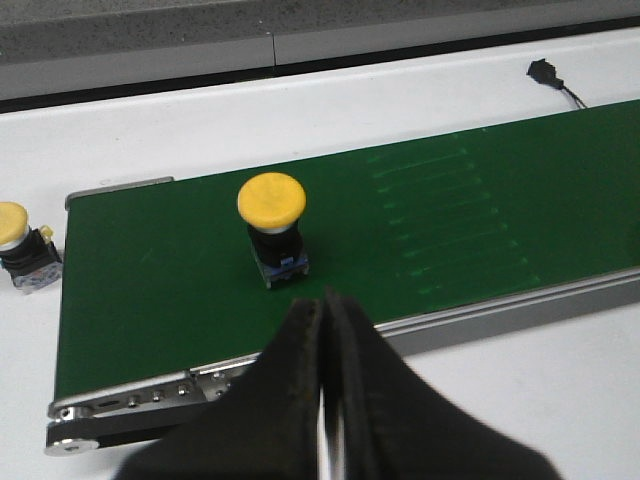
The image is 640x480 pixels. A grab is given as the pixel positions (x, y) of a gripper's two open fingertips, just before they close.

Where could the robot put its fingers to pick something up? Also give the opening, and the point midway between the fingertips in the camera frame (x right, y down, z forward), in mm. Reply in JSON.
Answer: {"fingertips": [[532, 84], [557, 71]], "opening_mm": 40, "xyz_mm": [248, -155, 546]}

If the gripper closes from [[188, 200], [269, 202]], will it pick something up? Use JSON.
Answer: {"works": false, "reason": "finger_hits_object"}

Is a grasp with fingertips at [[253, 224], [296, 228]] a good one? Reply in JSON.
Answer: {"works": false, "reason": "too_narrow"}

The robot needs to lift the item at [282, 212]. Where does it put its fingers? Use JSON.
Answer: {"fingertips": [[225, 233], [323, 220]]}

